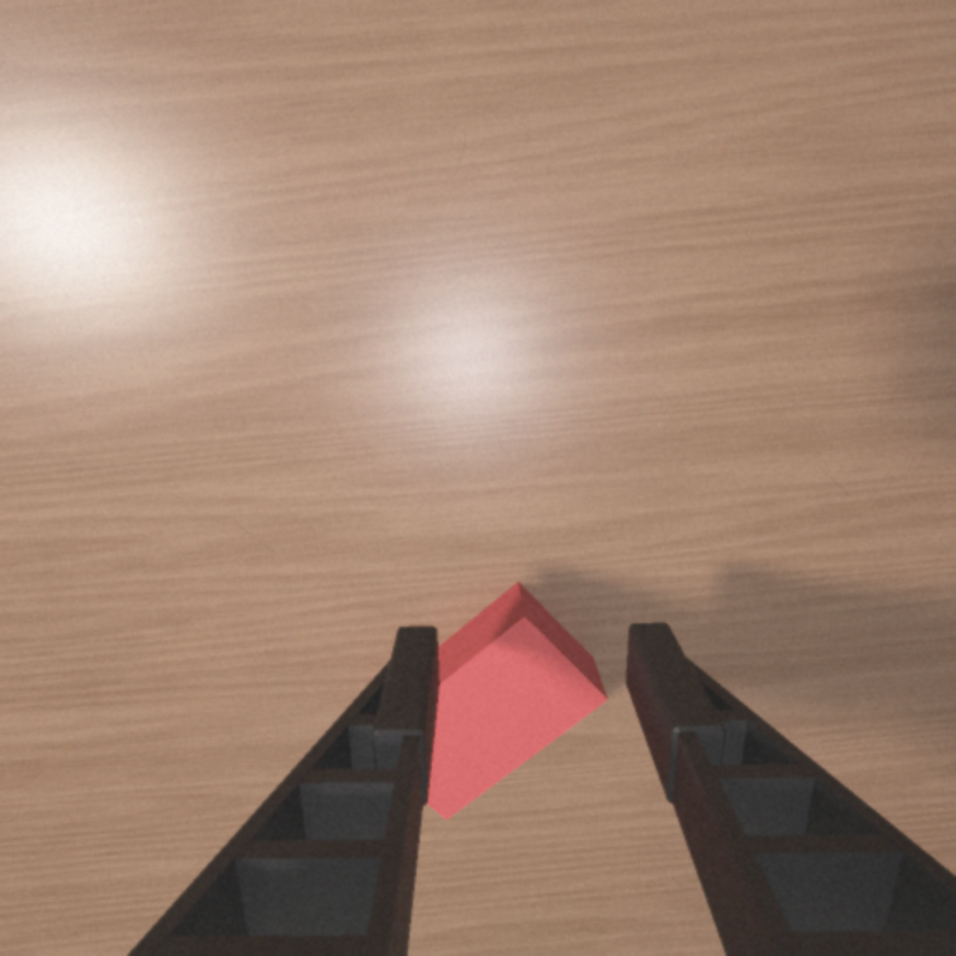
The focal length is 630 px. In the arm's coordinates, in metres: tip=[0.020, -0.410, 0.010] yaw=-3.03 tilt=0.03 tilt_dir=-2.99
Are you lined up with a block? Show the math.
Block: at (506, 695)
Spot straight below the gripper: (515, 561)
Offset right in the image ~ -0.004 m
Offset up in the image ~ -0.032 m
Image right, in the arm's axes = (cos(yaw), sin(yaw)) = (cos(-3.03), sin(-3.03)) = (-0.994, -0.111)
Image up, in the arm's axes = (-sin(yaw), cos(yaw)) = (0.111, -0.994)
Move = offset right * image right + offset up * image up = -0.004 * (-0.994, -0.111) + (-0.032) * (0.111, -0.994) = (0.000, 0.032) m
Target = tip + move = (0.020, -0.410) + (0.000, 0.032) = (0.020, -0.378) m
Length of the move = sqrt(0.000**2 + 0.032**2) = 0.032 m
Lined up (within 0.02 m)? 0.032 >= 0.02, so no
